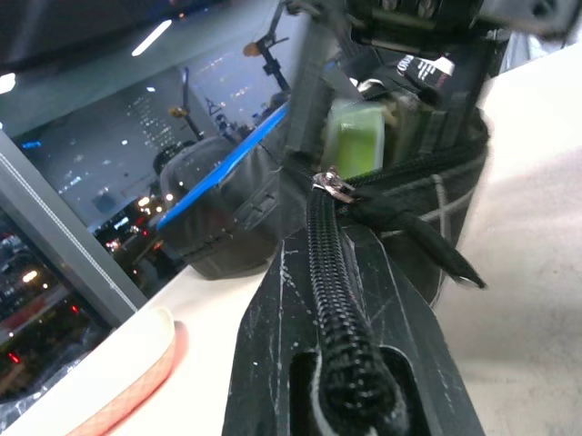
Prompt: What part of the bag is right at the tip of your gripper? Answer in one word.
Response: Zipper

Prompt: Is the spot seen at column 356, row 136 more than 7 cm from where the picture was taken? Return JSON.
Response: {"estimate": true}

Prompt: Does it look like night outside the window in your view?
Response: Yes, it is dark outside with city lights showing.

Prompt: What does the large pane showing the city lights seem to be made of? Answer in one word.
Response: Glass

